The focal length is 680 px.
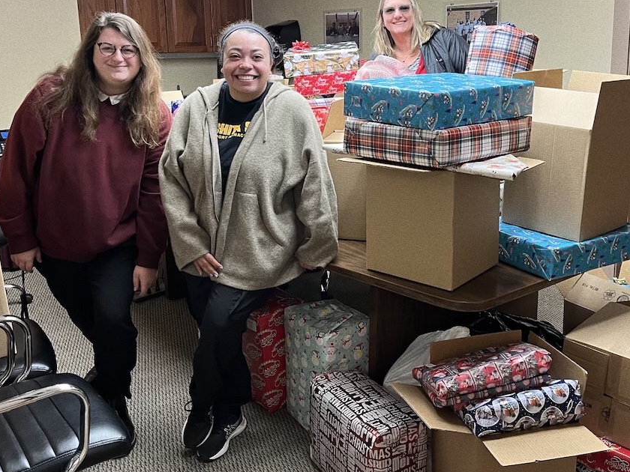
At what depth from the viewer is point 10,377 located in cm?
192

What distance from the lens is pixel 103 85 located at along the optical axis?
7.16 ft

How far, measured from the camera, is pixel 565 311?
2405mm

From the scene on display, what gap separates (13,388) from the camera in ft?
5.76

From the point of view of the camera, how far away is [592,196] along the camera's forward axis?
1.92 meters

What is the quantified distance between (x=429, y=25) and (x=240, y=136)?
4.98 ft

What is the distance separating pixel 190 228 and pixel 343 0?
367cm

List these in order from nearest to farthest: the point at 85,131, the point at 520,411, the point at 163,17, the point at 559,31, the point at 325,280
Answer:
the point at 520,411
the point at 85,131
the point at 325,280
the point at 559,31
the point at 163,17

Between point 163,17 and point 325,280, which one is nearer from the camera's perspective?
point 325,280

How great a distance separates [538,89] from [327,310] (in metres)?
1.01

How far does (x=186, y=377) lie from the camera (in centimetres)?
282

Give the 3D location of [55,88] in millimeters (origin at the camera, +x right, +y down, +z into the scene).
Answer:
(-823, -470, 2156)

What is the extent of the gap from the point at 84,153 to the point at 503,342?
1398mm

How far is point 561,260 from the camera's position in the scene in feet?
6.19

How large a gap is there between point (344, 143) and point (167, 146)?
560mm

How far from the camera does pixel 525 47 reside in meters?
2.51

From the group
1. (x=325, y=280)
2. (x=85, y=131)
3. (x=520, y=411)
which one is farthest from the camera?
(x=325, y=280)

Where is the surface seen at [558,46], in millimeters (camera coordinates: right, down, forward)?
(1336, -1043, 3700)

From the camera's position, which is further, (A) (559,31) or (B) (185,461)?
(A) (559,31)

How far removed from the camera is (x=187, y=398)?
8.64 feet

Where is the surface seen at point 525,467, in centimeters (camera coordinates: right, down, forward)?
(56, 61, 180)

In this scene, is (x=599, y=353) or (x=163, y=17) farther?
(x=163, y=17)

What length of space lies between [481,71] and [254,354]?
1.35 m
